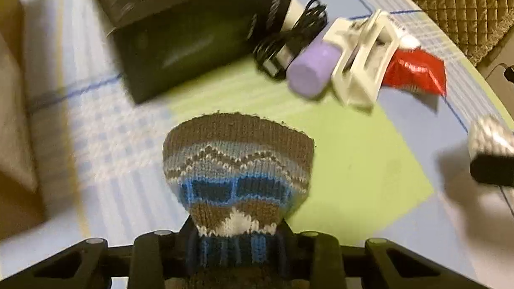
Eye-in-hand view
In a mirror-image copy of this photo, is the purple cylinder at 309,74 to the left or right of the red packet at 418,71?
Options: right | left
right
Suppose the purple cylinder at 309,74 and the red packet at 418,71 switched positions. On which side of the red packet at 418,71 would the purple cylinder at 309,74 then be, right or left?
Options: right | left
right
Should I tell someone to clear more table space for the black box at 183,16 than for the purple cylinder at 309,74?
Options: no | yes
yes
